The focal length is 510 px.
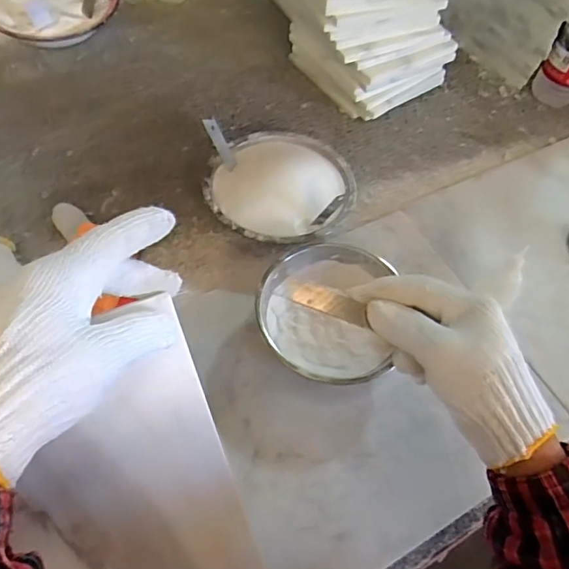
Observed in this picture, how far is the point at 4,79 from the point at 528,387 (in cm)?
73.2

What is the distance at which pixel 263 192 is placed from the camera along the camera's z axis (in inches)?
22.15

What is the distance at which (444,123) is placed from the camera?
2.380ft

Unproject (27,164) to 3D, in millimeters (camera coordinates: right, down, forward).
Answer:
(-307, -143, 617)

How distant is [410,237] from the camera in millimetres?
595

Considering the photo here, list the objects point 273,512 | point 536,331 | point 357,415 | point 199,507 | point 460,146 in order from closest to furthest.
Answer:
point 199,507, point 273,512, point 357,415, point 536,331, point 460,146

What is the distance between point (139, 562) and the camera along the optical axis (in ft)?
1.034

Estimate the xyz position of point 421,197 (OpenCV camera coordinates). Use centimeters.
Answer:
(17.1, -10.8, 64.2)

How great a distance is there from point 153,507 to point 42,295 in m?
0.159

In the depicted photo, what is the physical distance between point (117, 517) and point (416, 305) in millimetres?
235

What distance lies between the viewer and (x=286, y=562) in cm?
39.9

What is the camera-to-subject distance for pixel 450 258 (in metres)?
0.582

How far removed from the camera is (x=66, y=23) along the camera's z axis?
27.81 inches

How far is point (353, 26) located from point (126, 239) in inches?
18.64

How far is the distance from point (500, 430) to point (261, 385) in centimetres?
24.1

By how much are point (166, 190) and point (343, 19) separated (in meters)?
0.288

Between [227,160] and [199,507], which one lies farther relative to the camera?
[227,160]

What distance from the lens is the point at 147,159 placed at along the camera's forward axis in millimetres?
637

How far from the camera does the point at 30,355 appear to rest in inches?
8.83

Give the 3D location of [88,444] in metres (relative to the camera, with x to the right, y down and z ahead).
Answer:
(-0.117, 0.095, 0.298)

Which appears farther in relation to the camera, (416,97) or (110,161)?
(416,97)

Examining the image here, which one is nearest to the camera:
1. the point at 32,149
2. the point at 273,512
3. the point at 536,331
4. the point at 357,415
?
the point at 273,512
